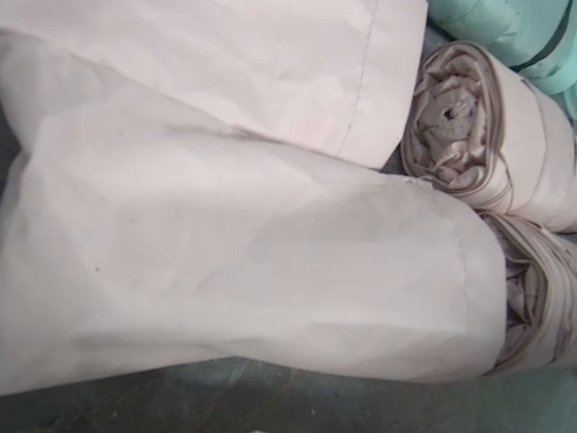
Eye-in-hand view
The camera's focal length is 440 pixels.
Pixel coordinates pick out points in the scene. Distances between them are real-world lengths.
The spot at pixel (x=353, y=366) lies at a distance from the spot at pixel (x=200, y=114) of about 8.1 cm.
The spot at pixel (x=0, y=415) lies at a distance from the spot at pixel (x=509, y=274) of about 19.2 cm.
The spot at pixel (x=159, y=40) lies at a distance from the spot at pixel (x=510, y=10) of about 18.7 cm.
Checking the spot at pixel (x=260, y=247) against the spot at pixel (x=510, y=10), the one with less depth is the spot at pixel (x=260, y=247).
